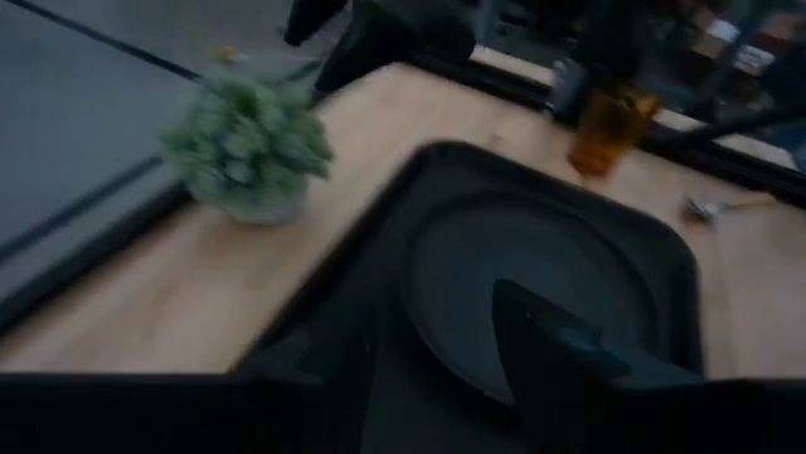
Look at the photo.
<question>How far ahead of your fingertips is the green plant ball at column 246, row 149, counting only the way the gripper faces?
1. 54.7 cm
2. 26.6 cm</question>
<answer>2</answer>
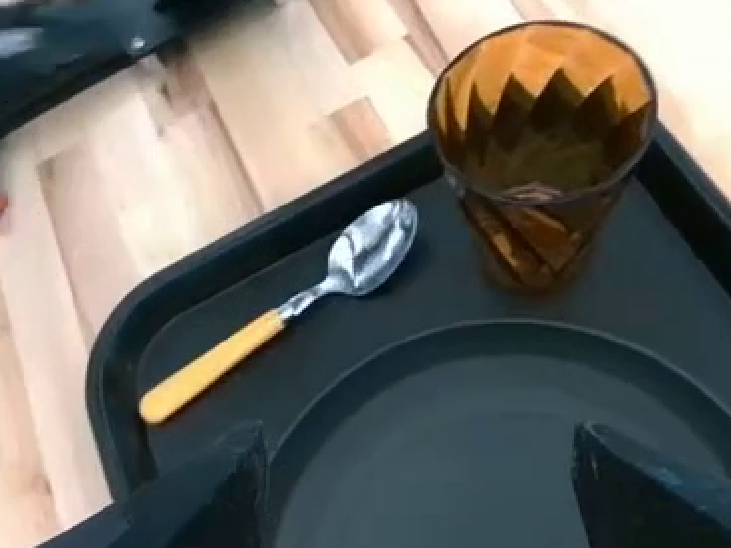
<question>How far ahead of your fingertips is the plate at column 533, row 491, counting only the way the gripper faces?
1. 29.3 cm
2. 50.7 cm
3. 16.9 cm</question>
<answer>3</answer>
